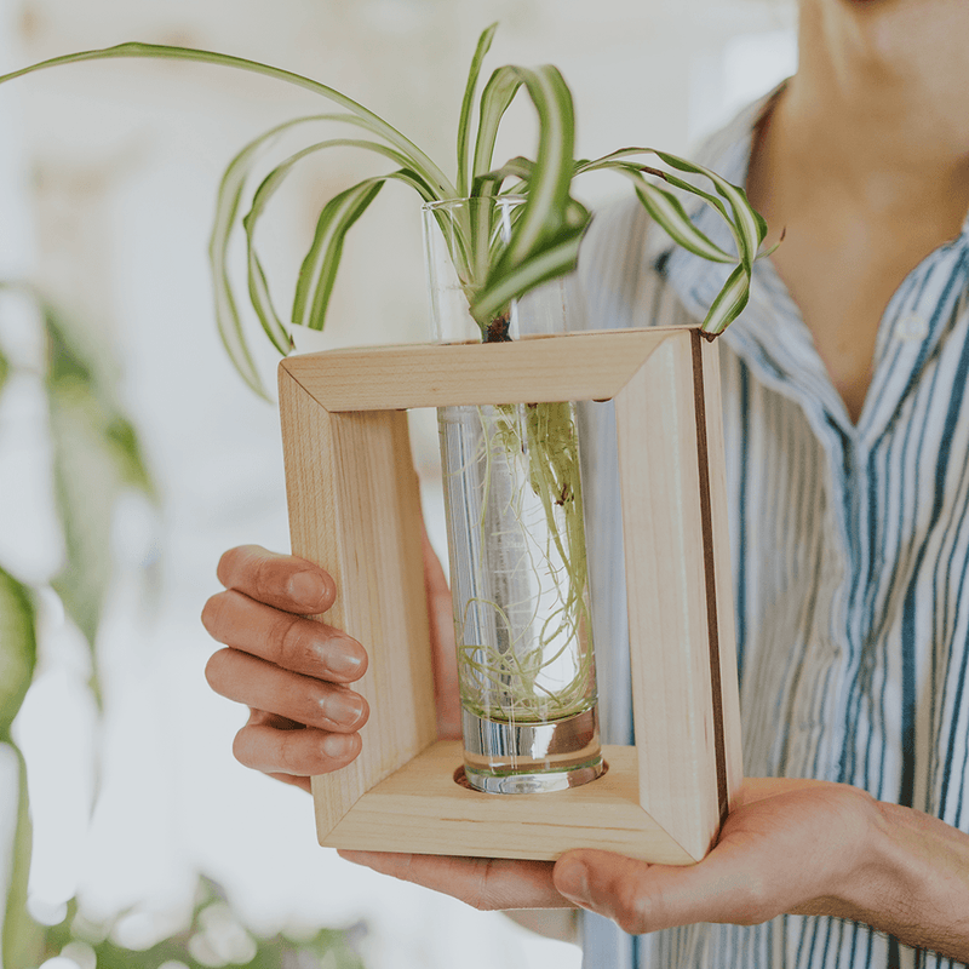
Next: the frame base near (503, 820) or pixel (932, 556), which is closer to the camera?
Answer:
frame base near (503, 820)
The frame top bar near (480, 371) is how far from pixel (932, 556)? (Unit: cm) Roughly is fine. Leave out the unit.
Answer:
26
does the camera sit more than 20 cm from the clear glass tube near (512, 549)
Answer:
yes
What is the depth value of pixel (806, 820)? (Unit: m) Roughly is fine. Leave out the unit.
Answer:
0.45
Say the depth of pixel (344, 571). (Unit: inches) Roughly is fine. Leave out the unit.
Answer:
18
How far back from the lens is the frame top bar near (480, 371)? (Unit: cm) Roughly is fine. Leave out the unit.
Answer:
43
